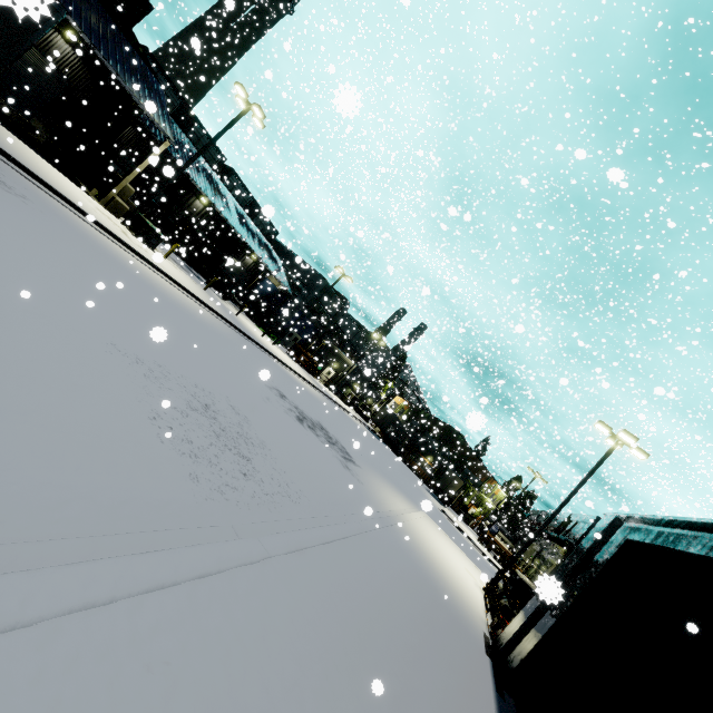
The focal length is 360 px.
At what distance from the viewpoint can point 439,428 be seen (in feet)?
206

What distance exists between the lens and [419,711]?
184 inches

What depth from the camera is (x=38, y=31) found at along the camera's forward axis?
9.70 m

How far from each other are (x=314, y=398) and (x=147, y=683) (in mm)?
26112

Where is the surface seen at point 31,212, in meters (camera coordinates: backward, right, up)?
(-9.70, -8.84, 3.93)

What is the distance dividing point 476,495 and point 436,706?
189 ft

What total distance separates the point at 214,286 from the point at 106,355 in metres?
27.7

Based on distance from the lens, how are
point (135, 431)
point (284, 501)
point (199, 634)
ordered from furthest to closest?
point (284, 501)
point (135, 431)
point (199, 634)

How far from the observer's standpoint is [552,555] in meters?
41.7

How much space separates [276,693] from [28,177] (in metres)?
16.6

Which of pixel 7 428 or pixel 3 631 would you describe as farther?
pixel 7 428

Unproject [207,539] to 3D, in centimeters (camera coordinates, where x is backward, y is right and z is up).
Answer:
(-442, -184, -227)

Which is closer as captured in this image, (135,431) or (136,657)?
(136,657)

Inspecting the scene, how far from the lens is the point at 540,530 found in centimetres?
1694

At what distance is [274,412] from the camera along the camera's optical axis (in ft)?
43.6

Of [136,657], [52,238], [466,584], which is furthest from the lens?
[466,584]

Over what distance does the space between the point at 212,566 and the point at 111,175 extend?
87.5ft

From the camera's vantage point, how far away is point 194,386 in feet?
28.8

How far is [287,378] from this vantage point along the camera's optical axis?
25172mm

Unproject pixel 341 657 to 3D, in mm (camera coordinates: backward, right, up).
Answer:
(-4270, -180, -3609)

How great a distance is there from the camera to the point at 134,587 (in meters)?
2.87

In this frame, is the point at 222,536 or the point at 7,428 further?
the point at 222,536

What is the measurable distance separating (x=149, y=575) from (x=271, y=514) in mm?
3587
